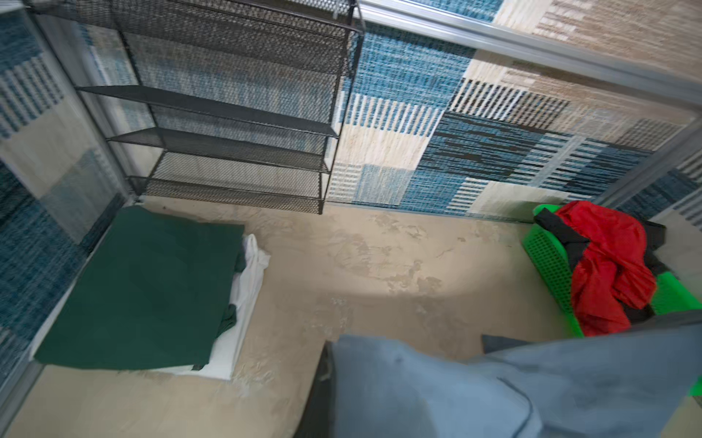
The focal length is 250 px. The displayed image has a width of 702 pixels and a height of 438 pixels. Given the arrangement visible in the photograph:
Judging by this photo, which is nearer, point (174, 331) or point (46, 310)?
point (174, 331)

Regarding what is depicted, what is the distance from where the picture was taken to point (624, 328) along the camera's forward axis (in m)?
0.411

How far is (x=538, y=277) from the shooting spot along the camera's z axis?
591 mm

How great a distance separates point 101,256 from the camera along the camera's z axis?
37.7cm

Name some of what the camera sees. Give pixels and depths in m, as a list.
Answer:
- white t-shirt (243, 303): 0.404 m
- folded dark green t-shirt (144, 288): 0.363 m

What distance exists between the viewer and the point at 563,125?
53.0 cm

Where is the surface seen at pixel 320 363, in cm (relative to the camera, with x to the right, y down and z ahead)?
(-0.6, 4.6, 7.9)

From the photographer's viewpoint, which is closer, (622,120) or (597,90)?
(597,90)

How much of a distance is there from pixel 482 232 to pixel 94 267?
0.806 meters

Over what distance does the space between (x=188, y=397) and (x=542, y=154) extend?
81.7 cm

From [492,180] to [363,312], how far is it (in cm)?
47.0

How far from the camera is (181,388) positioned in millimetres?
336

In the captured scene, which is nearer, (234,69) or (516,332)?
(234,69)

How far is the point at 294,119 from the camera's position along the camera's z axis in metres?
0.461

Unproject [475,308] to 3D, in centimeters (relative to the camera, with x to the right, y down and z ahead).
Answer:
(28.3, 18.6, 50.0)

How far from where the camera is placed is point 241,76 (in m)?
0.425

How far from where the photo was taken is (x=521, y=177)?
631 millimetres

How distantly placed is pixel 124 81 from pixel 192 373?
1.507 ft
